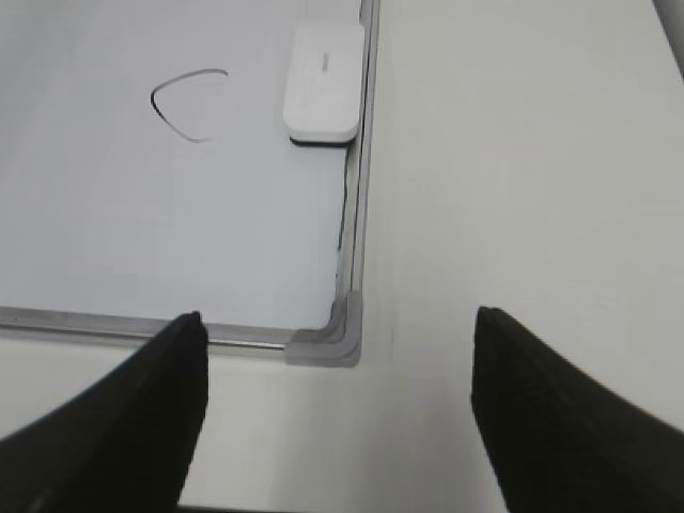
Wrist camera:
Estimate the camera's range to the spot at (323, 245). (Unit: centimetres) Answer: 38.6 cm or so.
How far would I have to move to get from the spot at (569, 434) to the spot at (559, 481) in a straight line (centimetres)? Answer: It's about 0.9 cm.
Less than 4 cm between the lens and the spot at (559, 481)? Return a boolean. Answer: False
